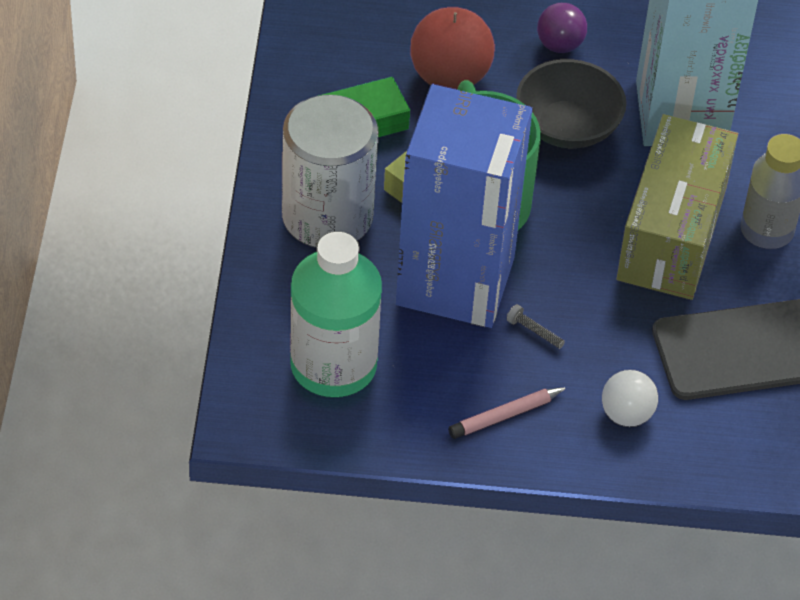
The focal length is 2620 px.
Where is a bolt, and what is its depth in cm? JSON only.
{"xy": [533, 326], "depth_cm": 206.0}
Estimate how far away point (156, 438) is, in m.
2.725
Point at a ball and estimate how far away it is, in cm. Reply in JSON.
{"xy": [629, 398], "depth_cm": 198.6}
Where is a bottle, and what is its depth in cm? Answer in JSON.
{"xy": [774, 194], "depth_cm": 208.1}
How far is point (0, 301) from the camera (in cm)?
265.0
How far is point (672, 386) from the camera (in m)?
2.034
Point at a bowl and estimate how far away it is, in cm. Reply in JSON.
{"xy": [573, 102], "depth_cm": 221.8}
